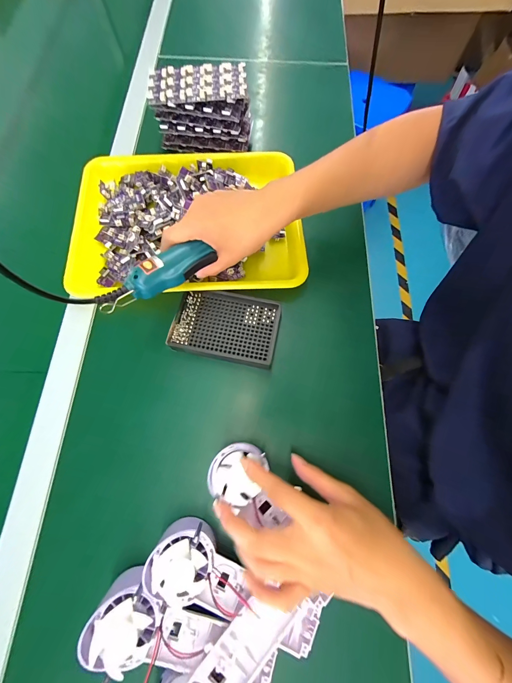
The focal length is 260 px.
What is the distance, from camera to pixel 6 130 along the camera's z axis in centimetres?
111.2

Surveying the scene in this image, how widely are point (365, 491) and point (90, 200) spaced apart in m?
0.58

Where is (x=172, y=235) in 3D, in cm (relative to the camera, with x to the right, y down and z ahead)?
(-9.6, -12.1, 29.7)

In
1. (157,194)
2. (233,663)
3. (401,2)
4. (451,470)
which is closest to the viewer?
(233,663)

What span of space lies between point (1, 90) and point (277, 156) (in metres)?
1.31

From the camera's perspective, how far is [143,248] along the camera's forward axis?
1.238 feet

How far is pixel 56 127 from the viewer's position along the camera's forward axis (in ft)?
3.96

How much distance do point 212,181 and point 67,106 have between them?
1359 millimetres

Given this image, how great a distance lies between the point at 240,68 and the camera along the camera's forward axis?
0.39m

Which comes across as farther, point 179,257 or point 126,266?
point 126,266

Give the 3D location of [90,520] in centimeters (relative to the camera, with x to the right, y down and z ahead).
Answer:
(-19.8, 21.4, 31.2)

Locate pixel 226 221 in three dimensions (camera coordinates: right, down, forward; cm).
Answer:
(-3.2, -13.0, 28.2)

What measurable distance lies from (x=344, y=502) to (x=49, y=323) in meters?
1.17

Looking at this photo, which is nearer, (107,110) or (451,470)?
(451,470)

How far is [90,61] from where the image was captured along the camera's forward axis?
1.07 meters

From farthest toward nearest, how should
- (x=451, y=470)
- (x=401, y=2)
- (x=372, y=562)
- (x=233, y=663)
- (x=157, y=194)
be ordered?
(x=401, y=2) > (x=157, y=194) > (x=451, y=470) > (x=233, y=663) > (x=372, y=562)

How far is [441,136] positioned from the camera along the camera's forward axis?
278 millimetres

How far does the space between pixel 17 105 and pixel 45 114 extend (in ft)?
0.34

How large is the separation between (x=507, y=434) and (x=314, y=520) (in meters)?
0.22

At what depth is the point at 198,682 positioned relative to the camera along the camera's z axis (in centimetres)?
23.2

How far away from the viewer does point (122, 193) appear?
15.81 inches

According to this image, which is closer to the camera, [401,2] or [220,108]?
[220,108]

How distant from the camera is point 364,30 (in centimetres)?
91.1
